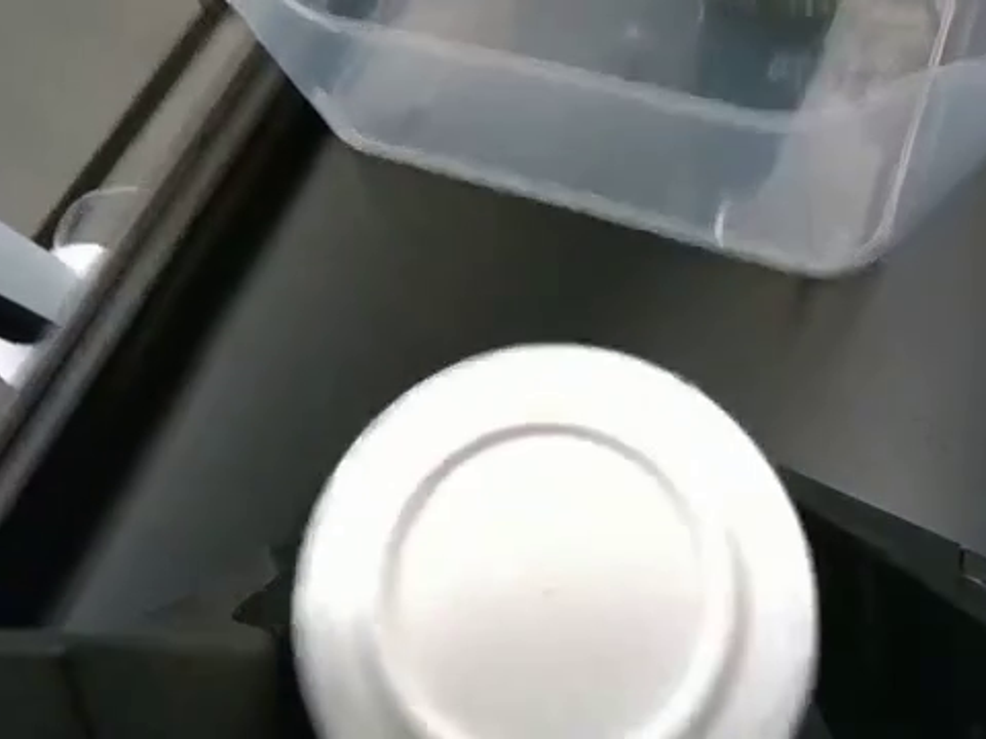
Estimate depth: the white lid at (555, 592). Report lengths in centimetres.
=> around 5.9 centimeters
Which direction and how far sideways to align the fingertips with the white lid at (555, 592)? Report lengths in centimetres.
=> 0.8 centimeters left
